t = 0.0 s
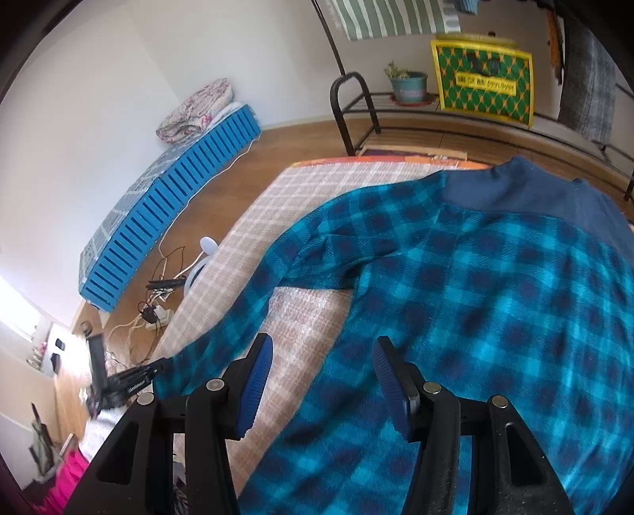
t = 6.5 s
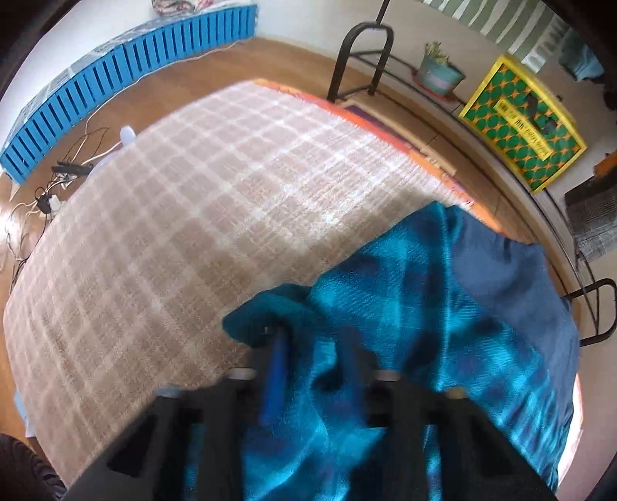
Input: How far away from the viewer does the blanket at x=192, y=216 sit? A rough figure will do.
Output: 188 millimeters
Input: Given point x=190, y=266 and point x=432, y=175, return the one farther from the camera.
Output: point x=432, y=175
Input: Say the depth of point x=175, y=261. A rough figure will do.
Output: 173 millimeters
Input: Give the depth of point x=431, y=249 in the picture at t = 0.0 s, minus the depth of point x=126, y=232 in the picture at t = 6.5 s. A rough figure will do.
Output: 78 millimeters
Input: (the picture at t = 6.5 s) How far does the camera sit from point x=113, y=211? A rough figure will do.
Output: 180 millimeters
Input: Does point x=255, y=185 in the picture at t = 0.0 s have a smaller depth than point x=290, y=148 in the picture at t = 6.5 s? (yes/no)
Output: no
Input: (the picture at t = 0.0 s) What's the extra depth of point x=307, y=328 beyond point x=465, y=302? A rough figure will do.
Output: 86 millimeters
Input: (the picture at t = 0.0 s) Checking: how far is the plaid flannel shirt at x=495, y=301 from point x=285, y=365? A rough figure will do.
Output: 236 millimeters
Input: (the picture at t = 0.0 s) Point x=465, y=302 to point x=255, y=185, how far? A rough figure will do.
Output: 1209 millimeters
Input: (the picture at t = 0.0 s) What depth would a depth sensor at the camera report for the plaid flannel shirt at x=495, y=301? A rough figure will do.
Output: 181 millimeters
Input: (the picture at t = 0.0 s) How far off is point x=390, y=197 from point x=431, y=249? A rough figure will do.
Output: 109 millimeters
